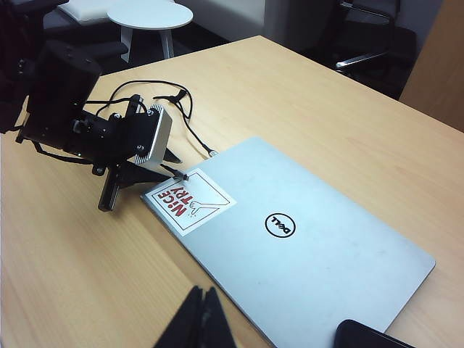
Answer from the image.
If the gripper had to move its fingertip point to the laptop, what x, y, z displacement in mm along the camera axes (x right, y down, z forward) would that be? [92, 68, 298]
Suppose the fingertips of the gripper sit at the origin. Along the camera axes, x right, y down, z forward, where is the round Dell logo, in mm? [66, 30, 336]
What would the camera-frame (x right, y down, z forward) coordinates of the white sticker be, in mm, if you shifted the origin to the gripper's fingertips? [-54, 4, 351]
